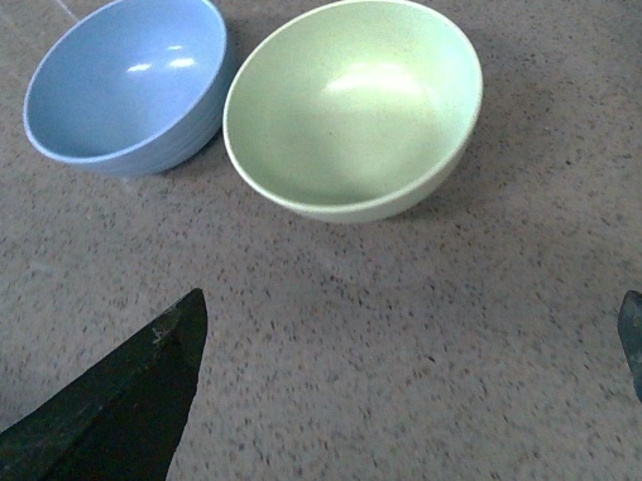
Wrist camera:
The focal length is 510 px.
The depth at the green bowl near (355, 109) is 0.304m.
The sideways correction needed to align the end effector with the green bowl near (355, 109) is 0.012m left.
